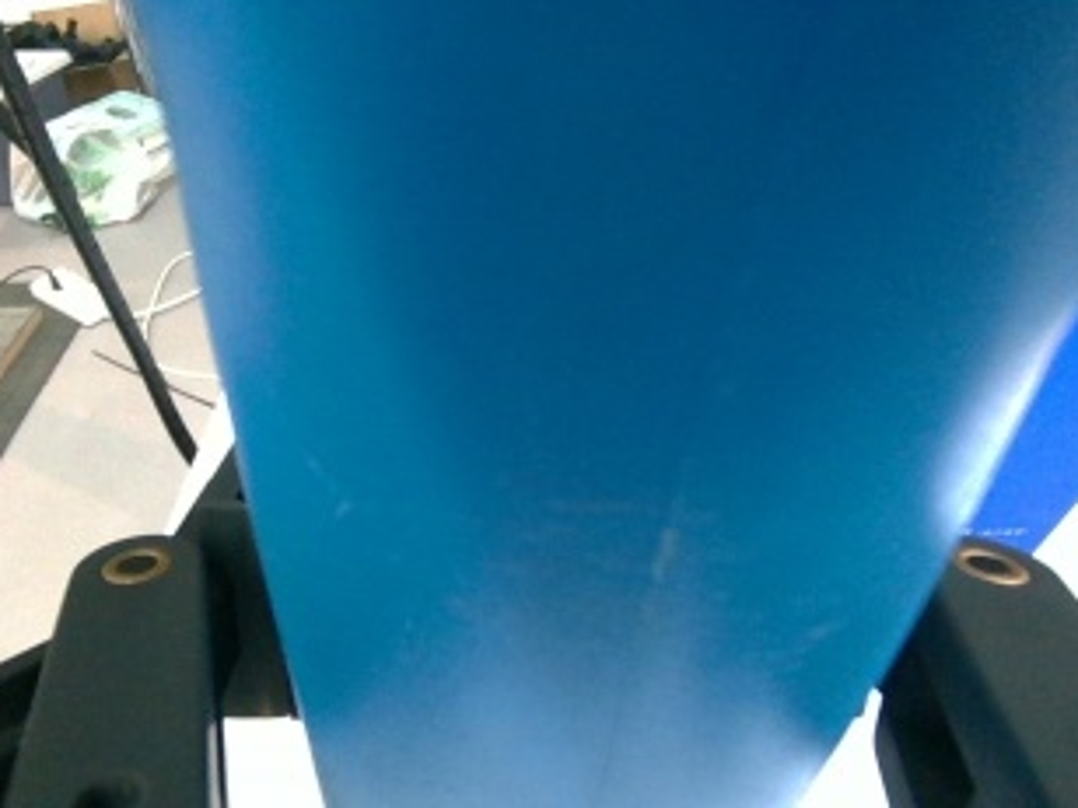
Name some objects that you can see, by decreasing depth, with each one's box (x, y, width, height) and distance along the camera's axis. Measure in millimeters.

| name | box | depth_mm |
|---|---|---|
| white plastic bag | [10, 91, 165, 136] | 2344 |
| white power strip | [28, 266, 80, 63] | 1807 |

